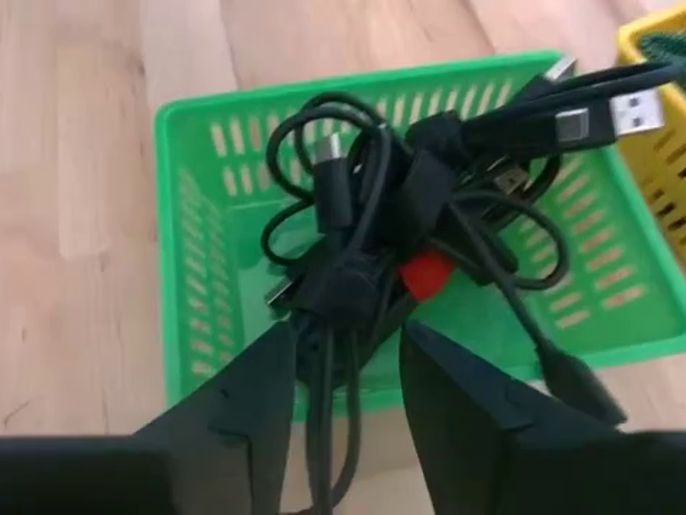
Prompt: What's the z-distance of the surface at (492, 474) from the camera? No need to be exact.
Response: Depth: 7 cm.

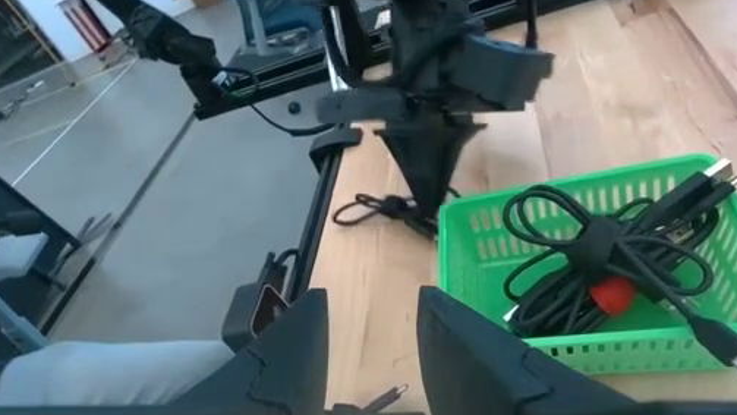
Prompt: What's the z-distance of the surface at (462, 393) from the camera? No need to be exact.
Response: Depth: 8 cm.

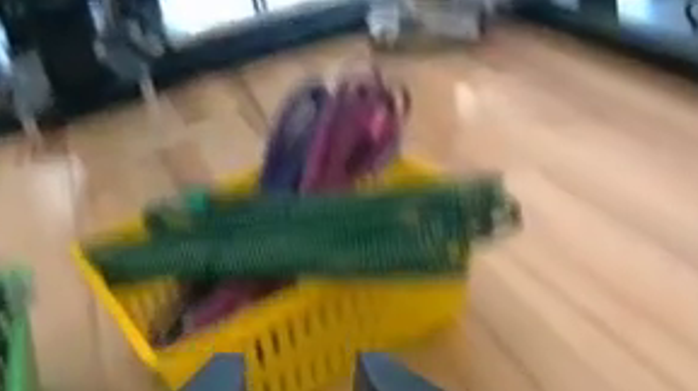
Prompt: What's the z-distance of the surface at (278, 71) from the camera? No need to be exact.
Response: Depth: 68 cm.

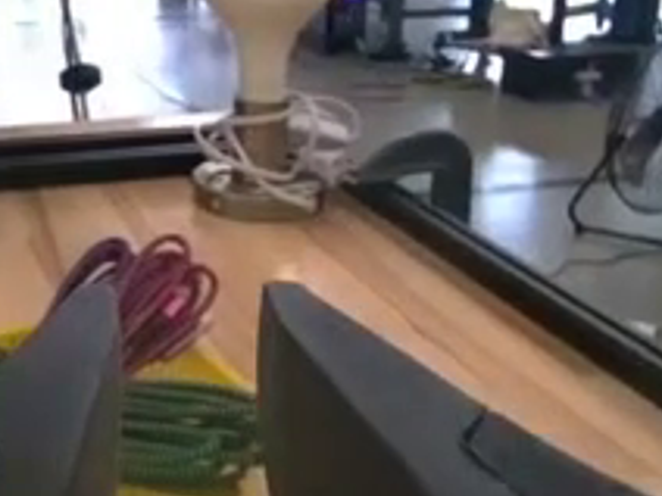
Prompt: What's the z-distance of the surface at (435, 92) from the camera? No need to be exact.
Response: Depth: 434 cm.

